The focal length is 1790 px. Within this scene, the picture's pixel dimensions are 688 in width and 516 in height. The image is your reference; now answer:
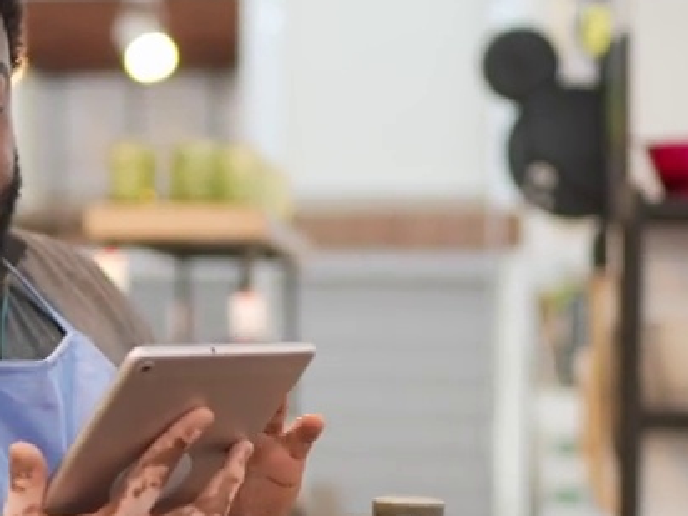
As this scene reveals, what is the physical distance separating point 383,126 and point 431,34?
0.56m

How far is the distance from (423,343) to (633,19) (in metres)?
5.83

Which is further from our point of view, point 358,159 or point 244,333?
point 358,159

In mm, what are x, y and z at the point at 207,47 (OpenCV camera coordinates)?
(-819, -1265, 10807)

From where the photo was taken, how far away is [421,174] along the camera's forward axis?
394 inches

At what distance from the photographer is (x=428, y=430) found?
10039mm

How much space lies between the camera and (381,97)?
10.0m

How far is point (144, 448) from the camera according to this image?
1.33m

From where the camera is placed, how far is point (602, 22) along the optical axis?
17.4 ft

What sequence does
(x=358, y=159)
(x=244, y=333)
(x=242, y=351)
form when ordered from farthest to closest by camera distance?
(x=358, y=159), (x=244, y=333), (x=242, y=351)

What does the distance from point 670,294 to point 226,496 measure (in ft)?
10.1

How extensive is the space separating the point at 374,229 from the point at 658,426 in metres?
5.82

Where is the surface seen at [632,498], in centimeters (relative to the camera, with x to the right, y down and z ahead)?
(64, 54, 410)

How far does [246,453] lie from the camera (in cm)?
140

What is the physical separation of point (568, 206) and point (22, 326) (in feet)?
9.44

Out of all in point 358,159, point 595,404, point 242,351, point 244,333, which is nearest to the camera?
point 242,351

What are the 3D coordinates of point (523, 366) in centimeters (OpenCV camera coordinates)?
(95, 59, 980)

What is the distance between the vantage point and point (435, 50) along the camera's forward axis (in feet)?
32.9

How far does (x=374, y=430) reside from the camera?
10.0 metres

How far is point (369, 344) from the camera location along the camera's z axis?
10068mm

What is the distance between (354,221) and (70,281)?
7808mm

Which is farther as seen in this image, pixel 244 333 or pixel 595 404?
pixel 244 333
